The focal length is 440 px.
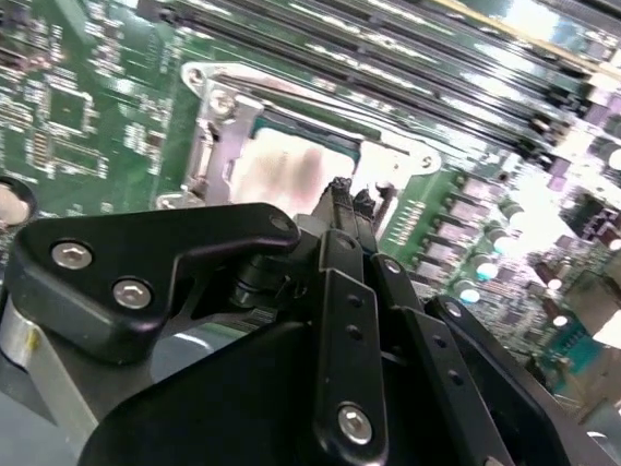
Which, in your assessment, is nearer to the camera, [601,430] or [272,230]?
[272,230]

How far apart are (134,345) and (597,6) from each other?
16.6 centimetres

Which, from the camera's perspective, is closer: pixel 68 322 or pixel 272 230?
pixel 68 322

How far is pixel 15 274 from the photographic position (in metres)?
0.067

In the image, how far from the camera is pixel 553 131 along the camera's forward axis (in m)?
0.151

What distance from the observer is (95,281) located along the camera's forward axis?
0.069 meters

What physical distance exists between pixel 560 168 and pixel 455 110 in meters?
0.042

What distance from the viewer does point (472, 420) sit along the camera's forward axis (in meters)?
0.073

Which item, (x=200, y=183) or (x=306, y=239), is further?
(x=200, y=183)

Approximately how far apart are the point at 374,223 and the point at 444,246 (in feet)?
0.103

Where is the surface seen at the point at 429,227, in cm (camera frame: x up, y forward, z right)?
(0.2, 18.7, 5.1)

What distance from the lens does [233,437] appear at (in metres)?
0.060

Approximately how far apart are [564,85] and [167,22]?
13.8 cm

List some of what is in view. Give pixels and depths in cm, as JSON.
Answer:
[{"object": "cpu", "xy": [278, 168], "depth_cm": 16.8}, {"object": "cover", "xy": [206, 146], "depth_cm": 16.7}]

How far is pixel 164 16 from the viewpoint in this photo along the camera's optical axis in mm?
138

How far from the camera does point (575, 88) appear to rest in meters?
0.153

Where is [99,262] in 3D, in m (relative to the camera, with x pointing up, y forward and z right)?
(-0.005, 0.072, -0.035)

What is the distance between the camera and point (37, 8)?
0.151 meters
